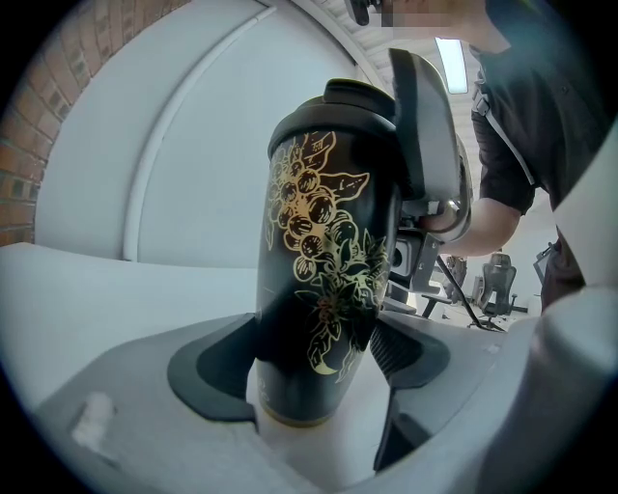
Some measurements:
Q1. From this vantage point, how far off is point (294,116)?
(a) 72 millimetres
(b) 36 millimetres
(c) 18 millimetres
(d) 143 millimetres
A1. (a)

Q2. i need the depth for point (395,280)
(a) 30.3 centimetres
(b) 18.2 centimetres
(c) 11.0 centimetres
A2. (c)

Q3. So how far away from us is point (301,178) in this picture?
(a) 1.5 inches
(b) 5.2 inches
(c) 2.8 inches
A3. (c)

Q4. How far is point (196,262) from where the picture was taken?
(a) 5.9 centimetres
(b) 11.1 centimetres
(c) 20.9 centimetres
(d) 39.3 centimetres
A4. (d)

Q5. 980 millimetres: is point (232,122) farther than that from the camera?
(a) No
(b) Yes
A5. (a)

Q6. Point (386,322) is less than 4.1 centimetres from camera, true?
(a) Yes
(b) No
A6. (b)

